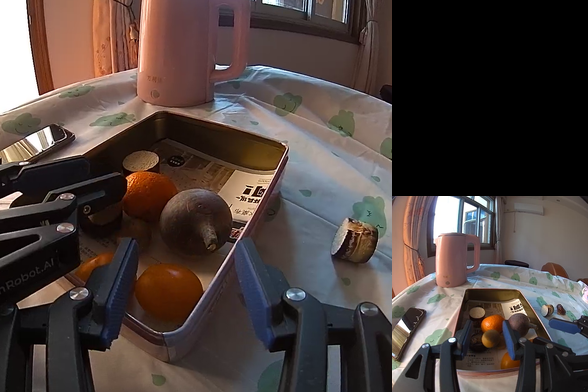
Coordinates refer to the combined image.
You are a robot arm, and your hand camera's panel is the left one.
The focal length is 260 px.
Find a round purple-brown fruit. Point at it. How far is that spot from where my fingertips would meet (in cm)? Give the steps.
Where the fingertips would meet: at (186, 247), depth ~ 12.9 cm
Round purple-brown fruit: at (196, 222), depth ~ 15.4 cm
Ahead = object depth - fingertip depth = 15.4 - 12.9 = 2.5 cm
Right of the fingertips ~ 0.6 cm
Down from the fingertips ~ -0.9 cm
Total distance = sqrt(ahead**2 + right**2 + down**2) = sqrt(2.5**2 + 0.6**2 + (-0.9)**2) = 2.7 cm
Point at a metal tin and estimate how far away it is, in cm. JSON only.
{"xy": [270, 192], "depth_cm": 18.1}
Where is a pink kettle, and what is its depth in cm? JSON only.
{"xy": [193, 42], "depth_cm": 36.3}
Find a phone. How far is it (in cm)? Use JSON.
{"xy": [43, 141], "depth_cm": 30.9}
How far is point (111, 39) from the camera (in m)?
0.842
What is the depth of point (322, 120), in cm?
35.2
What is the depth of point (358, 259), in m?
0.157
